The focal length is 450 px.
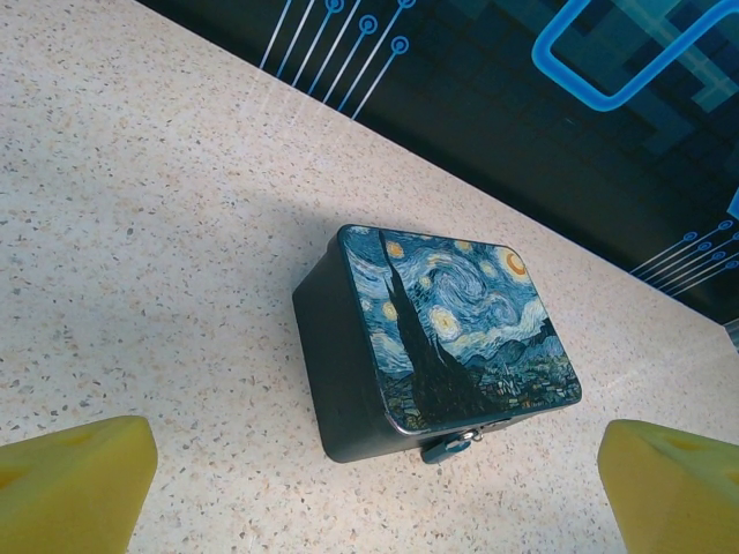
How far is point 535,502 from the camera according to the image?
337 millimetres

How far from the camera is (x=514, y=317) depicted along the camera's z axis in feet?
1.037

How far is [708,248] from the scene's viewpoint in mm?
659

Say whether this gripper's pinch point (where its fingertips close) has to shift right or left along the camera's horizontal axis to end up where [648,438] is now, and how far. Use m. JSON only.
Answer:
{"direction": "right", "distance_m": 0.048}

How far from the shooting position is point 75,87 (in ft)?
1.045

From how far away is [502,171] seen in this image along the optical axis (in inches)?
22.28

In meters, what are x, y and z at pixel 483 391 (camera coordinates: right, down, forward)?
(0.066, 0.067, 0.262)

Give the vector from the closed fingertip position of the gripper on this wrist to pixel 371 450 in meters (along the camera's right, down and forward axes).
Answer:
(0.000, 0.064, 0.160)

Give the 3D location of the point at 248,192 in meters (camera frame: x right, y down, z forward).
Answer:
(-0.095, -0.066, 0.353)

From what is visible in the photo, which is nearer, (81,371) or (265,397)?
(81,371)

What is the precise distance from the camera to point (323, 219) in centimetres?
38.1

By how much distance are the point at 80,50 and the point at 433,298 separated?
325mm

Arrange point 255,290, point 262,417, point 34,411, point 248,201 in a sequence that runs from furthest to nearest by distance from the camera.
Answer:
point 248,201
point 255,290
point 262,417
point 34,411

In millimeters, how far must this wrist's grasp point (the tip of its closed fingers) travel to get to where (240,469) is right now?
178

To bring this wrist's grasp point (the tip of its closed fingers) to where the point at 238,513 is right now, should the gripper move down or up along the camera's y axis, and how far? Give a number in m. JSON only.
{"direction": "down", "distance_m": 0.087}

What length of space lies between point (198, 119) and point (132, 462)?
338mm

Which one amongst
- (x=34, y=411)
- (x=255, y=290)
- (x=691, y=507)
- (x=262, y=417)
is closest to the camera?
(x=691, y=507)

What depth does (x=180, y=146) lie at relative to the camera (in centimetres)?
34.1

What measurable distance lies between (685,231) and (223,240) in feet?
2.090

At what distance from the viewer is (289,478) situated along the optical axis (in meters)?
0.252

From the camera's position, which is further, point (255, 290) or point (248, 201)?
point (248, 201)

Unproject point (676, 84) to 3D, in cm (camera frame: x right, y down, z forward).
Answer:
(32.5, -20.3, 47.1)

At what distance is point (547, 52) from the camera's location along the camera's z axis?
0.450 m

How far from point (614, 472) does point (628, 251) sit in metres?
0.675

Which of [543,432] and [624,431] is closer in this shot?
[624,431]

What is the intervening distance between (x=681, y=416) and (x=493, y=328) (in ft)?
1.279

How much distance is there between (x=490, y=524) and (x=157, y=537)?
0.212 metres
